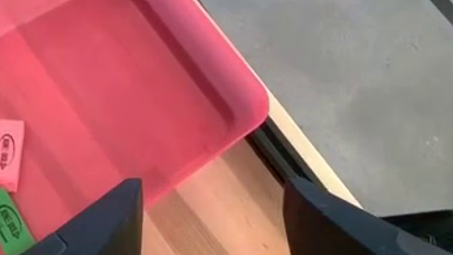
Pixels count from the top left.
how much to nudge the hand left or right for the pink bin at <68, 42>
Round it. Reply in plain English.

Probably 10 cm left.

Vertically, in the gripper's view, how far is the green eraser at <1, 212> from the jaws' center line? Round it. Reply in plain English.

Jog 10 cm down.

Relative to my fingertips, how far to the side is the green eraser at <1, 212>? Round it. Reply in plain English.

Roughly 13 cm left.

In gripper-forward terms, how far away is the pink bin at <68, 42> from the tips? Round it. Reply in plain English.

24 cm along the approach axis.

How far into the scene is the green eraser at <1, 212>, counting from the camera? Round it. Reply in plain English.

I'd estimate 28 cm.

